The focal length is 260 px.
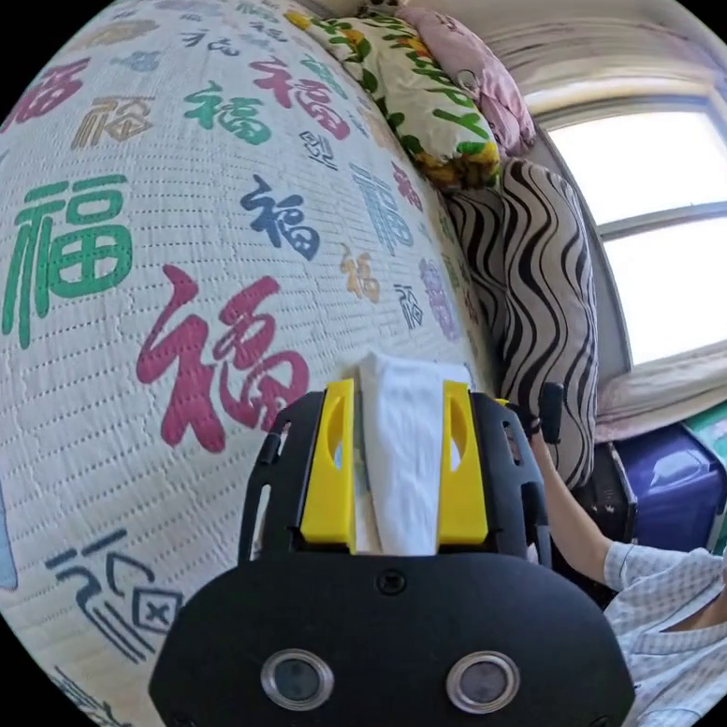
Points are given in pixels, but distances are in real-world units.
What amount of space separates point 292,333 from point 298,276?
5.4 cm

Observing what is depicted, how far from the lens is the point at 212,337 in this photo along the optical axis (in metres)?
0.153

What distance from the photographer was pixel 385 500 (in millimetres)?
223

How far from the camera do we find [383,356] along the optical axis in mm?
275

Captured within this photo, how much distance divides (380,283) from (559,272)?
57.1 cm

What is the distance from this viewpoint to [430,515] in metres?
0.261

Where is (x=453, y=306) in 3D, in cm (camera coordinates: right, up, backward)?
(19.5, 12.7, -54.6)

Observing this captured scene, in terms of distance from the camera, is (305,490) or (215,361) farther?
(215,361)

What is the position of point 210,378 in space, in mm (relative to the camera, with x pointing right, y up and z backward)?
(-93, -8, -146)

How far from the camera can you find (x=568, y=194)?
0.597 m

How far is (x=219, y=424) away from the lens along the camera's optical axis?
143 mm

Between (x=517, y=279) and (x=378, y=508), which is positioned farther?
(x=517, y=279)

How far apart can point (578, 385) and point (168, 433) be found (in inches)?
31.70

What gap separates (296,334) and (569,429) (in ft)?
2.330

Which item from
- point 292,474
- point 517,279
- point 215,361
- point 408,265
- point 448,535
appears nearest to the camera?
point 448,535

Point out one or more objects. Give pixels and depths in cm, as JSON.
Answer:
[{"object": "striped pillow", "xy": [544, 291], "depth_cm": 56.7}]

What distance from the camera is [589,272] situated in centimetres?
58.7

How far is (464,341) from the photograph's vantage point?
55.0cm
